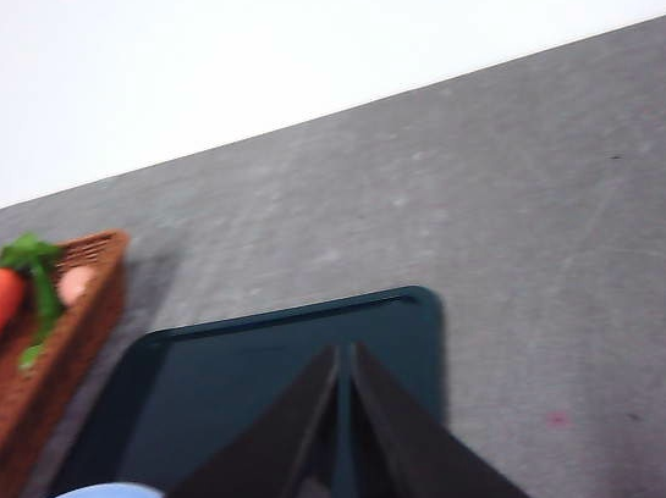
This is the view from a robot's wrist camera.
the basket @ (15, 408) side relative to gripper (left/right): left
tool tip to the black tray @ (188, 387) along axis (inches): 9
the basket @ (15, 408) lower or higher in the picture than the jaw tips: lower
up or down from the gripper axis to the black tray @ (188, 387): down
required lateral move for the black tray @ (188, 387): left
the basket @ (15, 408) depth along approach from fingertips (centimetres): 19
